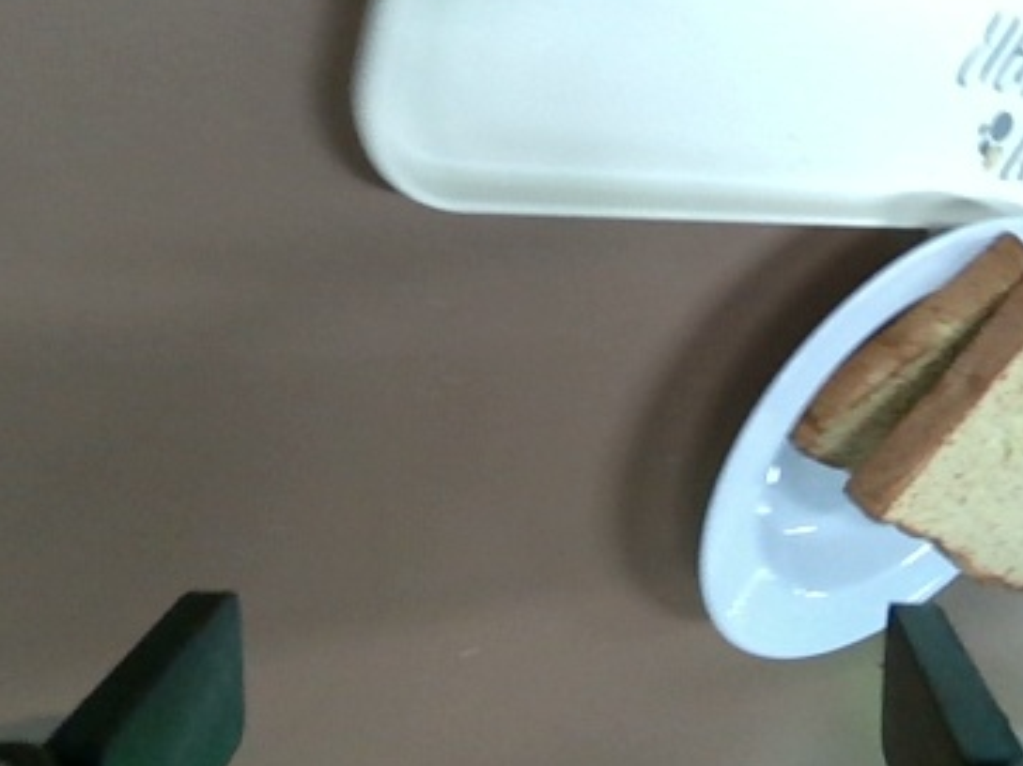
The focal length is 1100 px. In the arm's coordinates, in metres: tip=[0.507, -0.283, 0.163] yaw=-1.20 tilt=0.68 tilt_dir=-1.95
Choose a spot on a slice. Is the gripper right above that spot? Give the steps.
Slice: pixel (891, 370)
Spot straight below the gripper: (268, 217)
Error right in the image ≈ 0.205 m
Error up in the image ≈ -0.114 m
Image right, in the arm's axes = (cos(yaw), sin(yaw)) = (cos(-1.20), sin(-1.20)) = (0.362, -0.932)
Image up, in the arm's axes = (-sin(yaw), cos(yaw)) = (0.932, 0.362)
Move = error right × image right + error up × image up = 0.205 × (0.362, -0.932) + (-0.114) × (0.932, 0.362) = (-0.032, -0.232) m
New position = tip + move = (0.507, -0.283) + (-0.032, -0.232) = (0.475, -0.515) m
Length of the move = √((-0.032)² + (-0.232)²) = 0.234 m
Lined up (within 0.02 m)? 0.234 ≥ 0.02, so no
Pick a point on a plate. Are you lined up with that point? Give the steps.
Plate: pixel (804, 575)
Spot straight below the gripper: (268, 217)
Error right in the image ≈ 0.186 m
Error up in the image ≈ -0.229 m
Image right, in the arm's axes = (cos(yaw), sin(yaw)) = (cos(-1.20), sin(-1.20)) = (0.362, -0.932)
Image up, in the arm's axes = (-sin(yaw), cos(yaw)) = (0.932, 0.362)
Move = error right × image right + error up × image up = 0.186 × (0.362, -0.932) + (-0.229) × (0.932, 0.362) = (-0.146, -0.256) m
New position = tip + move = (0.507, -0.283) + (-0.146, -0.256) = (0.361, -0.539) m
Length of the move = √((-0.146)² + (-0.256)²) = 0.295 m
Lined up (within 0.02 m)? 0.295 ≥ 0.02, so no
